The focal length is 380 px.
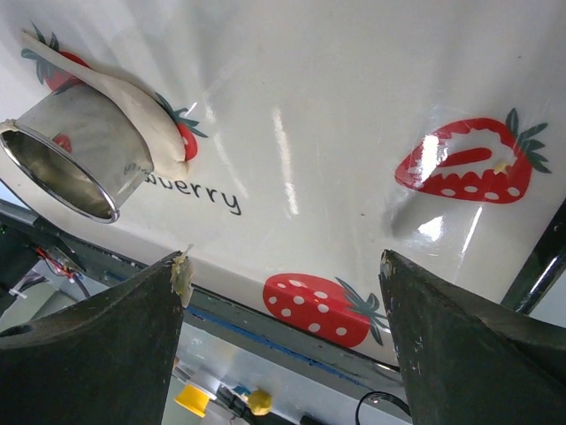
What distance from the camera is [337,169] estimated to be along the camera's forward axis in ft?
0.44

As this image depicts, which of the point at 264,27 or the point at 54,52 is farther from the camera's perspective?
the point at 54,52

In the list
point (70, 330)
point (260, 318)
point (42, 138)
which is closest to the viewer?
point (70, 330)

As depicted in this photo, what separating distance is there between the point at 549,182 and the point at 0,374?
12.2 centimetres

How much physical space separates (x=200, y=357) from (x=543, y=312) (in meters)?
0.58

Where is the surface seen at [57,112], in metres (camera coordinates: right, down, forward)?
(-0.091, -0.041, 0.154)

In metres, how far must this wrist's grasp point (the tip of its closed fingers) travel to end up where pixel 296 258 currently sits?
0.05

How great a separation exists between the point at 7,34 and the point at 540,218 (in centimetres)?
21.9

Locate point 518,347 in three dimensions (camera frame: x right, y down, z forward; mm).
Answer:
(39, 22, 61)

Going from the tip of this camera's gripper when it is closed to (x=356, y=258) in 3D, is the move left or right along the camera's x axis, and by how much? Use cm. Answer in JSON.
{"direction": "right", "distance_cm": 3.3}

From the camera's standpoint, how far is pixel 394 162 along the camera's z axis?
0.12 metres

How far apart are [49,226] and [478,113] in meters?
0.48

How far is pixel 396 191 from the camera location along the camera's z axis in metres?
0.13

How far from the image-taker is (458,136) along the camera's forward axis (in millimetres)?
102

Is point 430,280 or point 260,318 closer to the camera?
point 430,280

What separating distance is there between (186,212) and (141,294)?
0.407ft

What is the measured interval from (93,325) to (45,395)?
1.9cm

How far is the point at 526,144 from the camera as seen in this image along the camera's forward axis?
9.4 centimetres

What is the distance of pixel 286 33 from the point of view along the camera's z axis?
0.10 m

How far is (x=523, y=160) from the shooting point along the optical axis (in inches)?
3.83

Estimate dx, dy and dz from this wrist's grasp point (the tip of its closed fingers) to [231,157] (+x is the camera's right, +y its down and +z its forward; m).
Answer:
(-0.022, -0.041, 0.010)

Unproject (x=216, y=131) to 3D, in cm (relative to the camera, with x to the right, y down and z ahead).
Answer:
(-2.6, -3.2, 15.1)

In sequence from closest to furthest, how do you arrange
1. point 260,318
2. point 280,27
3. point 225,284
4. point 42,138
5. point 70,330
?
point 70,330, point 280,27, point 42,138, point 225,284, point 260,318

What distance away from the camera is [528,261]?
0.12 m

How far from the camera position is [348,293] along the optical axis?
204 mm

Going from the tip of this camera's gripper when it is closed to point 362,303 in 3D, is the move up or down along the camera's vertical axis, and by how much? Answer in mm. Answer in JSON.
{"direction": "down", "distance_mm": 31}

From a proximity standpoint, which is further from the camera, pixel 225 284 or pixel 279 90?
pixel 225 284
